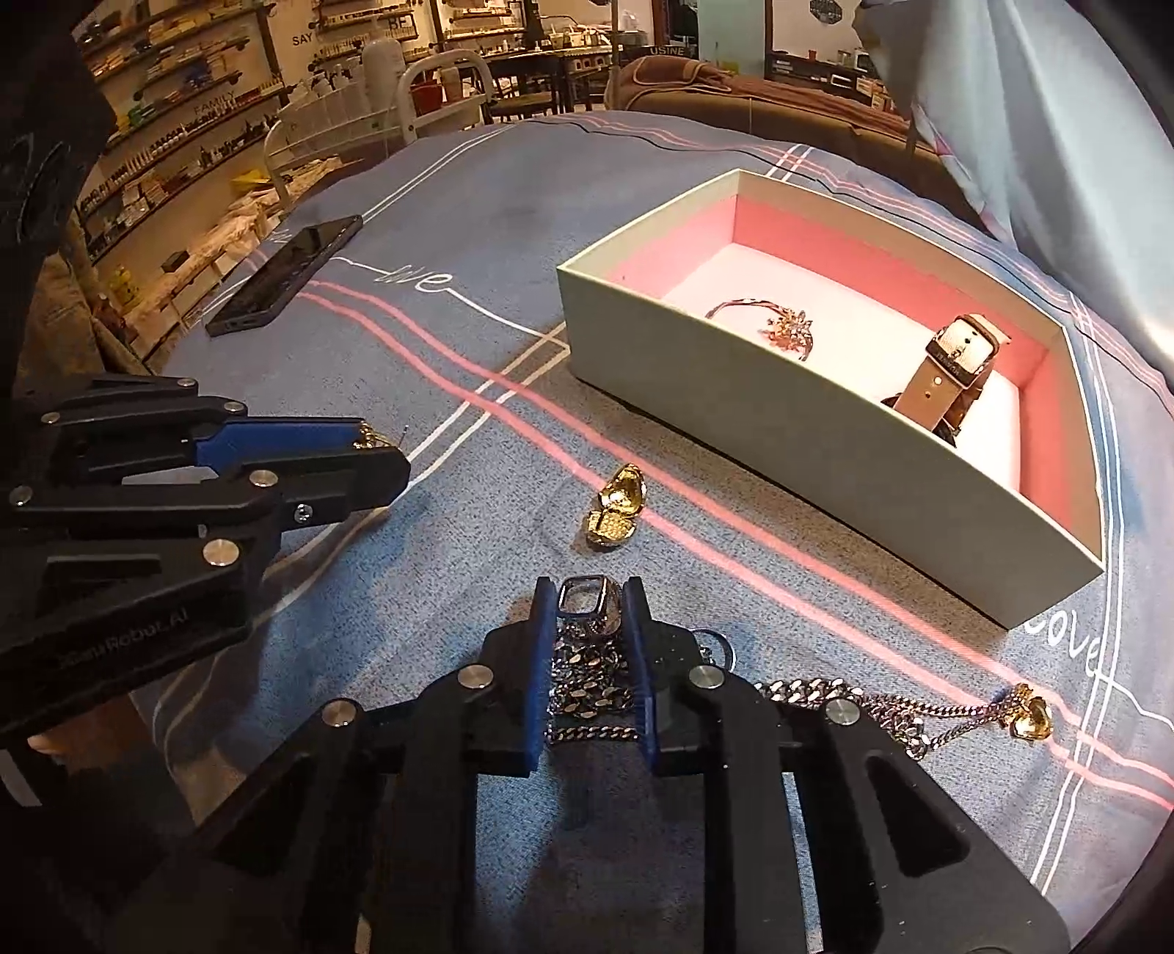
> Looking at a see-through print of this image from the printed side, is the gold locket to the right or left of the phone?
Right
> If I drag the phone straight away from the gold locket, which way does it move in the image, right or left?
Left
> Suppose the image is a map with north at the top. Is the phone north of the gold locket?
Yes
